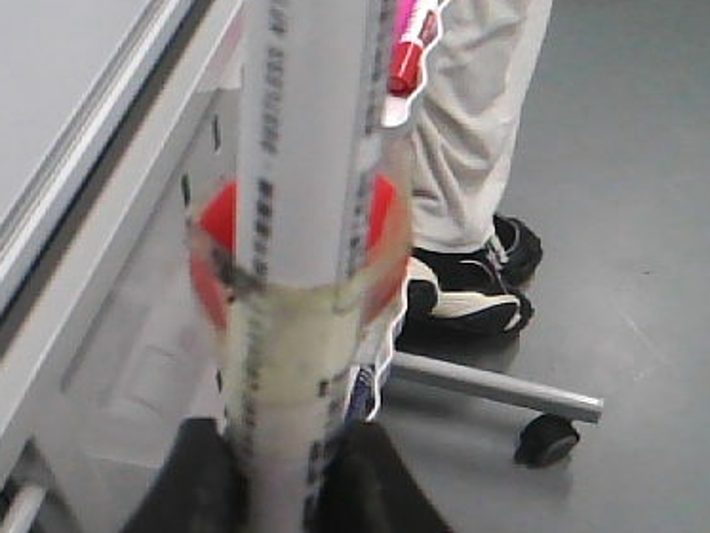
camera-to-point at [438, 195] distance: 1.09 metres
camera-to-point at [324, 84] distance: 0.08 metres
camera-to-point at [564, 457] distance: 1.14 metres
